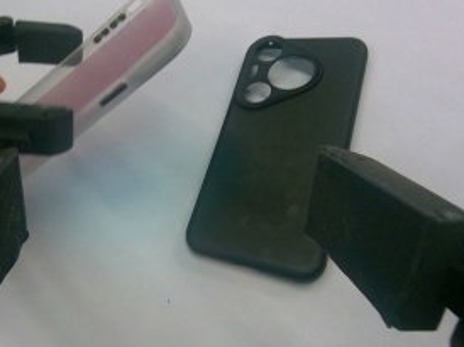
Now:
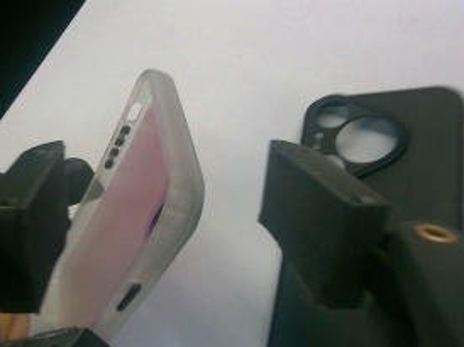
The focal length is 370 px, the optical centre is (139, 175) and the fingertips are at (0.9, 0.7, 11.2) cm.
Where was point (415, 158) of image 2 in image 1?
[322, 91]
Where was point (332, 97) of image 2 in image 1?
[272, 37]
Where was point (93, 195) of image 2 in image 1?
[72, 62]
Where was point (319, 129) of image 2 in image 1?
[256, 61]
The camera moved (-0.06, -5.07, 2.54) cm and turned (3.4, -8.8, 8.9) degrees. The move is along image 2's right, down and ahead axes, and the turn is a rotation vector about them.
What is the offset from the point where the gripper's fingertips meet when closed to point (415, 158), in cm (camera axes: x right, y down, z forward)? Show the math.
In image 1: (322, 91)
Lens distortion: small
With the camera's turn undone = (322, 91) rotated by (-3.4, 8.8, -8.9) degrees = (380, 73)
Disparity in y = 73 - 158 = -85 px
Pixels from centre = 73 - 175 = -102 px
Depth = (focal length · move down - pixels from centre · move ahead) / disparity = (370 · (-5.07) - (-102) · 2.54) / (-85) = (-1875.9 - (-259.08)) / (-85) = -1616.82 / (-85) = 19.0 cm
Right of the camera ≈ 14.3 cm
Down from the camera ≈ -0.9 cm
Offset = (right, down, depth) - fingertips = (14.3, -0.9, 19.0) - (0.9, 0.7, 11.2) = (13.4, -1.6, 7.8) cm
Between the fingers? no
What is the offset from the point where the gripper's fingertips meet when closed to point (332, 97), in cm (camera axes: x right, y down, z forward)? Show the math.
In image 1: (272, 37)
Lens distortion: small
With the camera's turn undone = (272, 37) rotated by (-3.4, 8.8, -8.9) degrees = (313, 29)
Disparity in y = 29 - 97 = -68 px
Pixels from centre = 29 - 175 = -146 px
Depth = (focal length · move down - pixels from centre · move ahead) / disparity = (370 · (-5.07) - (-146) · 2.54) / (-68) = (-1875.9 - (-370.84)) / (-68) = -1505.06 / (-68) = 22.1 cm
Right of the camera ≈ 11.6 cm
Down from the camera ≈ -4.8 cm
Offset = (right, down, depth) - fingertips = (11.6, -4.8, 22.1) - (0.9, 0.7, 11.2) = (10.7, -5.5, 10.9) cm
Between the fingers? no
